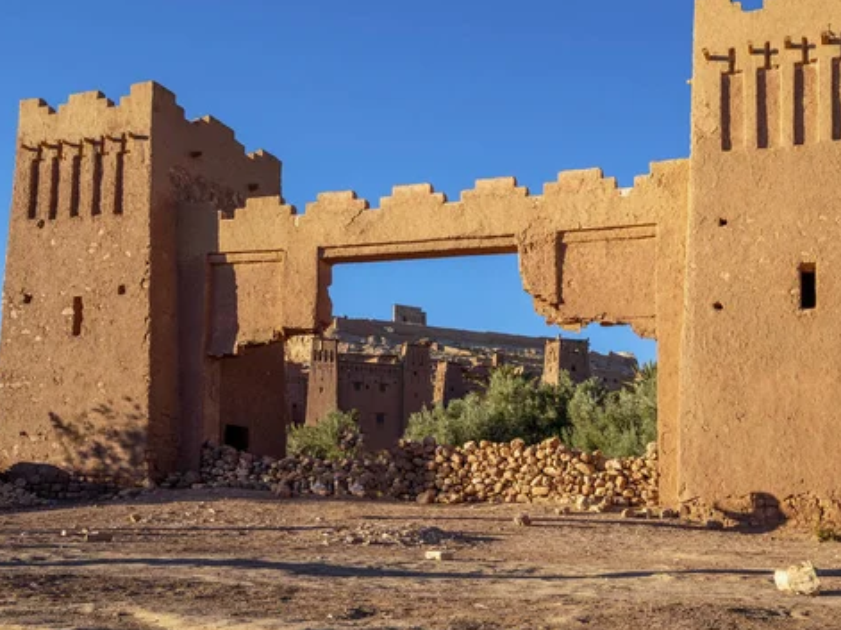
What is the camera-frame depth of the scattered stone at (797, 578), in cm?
722.3
